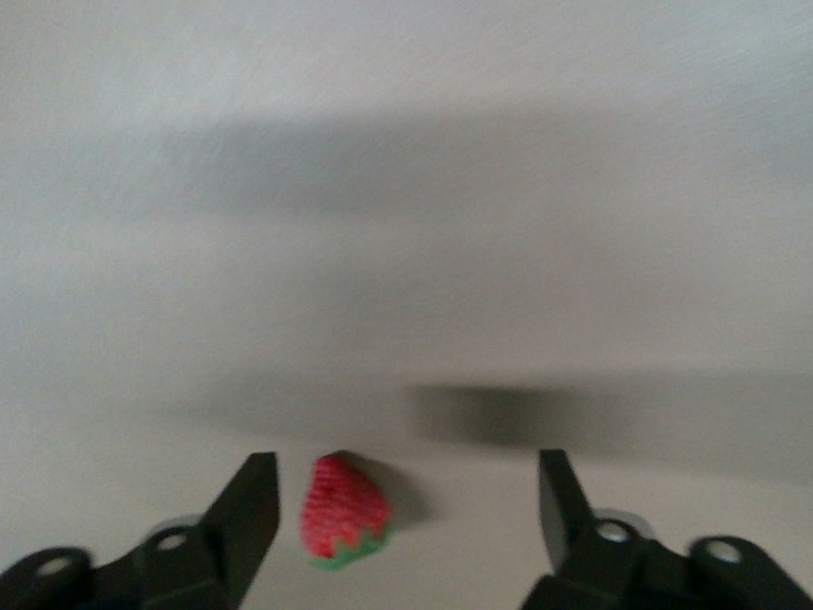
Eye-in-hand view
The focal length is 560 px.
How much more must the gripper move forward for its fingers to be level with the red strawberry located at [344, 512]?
approx. 2.4 cm
